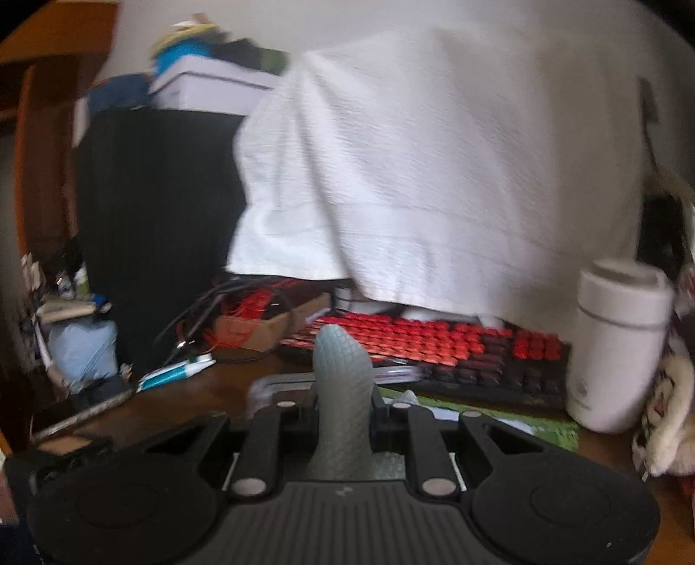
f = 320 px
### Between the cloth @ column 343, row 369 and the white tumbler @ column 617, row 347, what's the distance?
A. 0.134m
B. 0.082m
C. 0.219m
C

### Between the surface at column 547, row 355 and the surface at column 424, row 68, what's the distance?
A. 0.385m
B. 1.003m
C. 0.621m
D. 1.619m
A

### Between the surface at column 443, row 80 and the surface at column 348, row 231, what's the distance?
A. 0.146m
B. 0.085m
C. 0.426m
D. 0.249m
D

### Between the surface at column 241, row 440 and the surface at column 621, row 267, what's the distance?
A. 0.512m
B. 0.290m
B

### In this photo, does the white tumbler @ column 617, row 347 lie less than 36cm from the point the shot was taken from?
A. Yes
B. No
A

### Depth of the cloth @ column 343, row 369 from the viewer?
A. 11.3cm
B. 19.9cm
A

